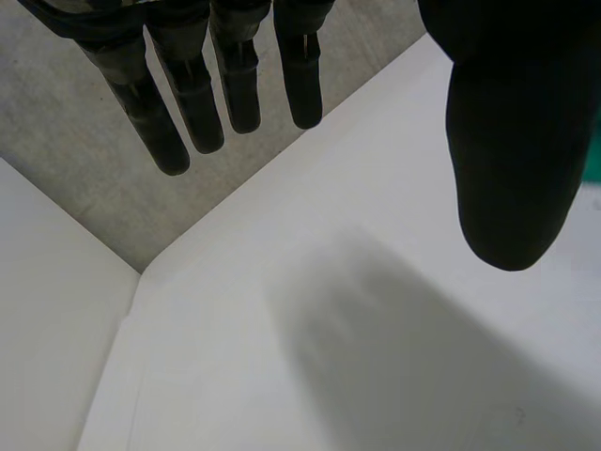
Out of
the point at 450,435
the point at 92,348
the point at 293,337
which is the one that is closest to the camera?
the point at 450,435

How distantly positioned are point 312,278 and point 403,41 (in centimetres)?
53.8

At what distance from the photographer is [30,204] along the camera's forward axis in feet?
1.731

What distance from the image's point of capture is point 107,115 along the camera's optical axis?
573 millimetres

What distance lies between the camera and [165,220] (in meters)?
0.654

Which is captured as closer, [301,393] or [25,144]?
[301,393]

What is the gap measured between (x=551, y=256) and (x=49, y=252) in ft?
1.812

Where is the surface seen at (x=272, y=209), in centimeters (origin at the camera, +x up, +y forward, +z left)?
(2.3, 46.3, 3.6)

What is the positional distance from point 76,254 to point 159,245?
149 mm

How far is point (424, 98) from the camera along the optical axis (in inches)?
16.43

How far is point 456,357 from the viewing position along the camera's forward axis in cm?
17.2

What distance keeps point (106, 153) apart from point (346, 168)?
411 mm

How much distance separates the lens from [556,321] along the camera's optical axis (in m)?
0.158

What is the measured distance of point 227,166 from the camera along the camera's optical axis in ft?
2.125

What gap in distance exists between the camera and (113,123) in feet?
1.902

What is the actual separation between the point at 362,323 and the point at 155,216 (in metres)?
0.522

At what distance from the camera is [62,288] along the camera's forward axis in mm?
457

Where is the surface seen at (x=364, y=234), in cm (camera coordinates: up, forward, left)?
(-0.5, 29.1, -5.0)

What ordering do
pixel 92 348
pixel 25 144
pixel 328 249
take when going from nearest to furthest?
pixel 328 249
pixel 92 348
pixel 25 144

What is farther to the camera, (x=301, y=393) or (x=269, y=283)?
(x=269, y=283)

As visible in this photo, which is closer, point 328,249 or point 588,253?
point 588,253

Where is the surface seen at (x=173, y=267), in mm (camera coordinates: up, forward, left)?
(-58, 554, 193)

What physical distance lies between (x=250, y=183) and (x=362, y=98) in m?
0.231
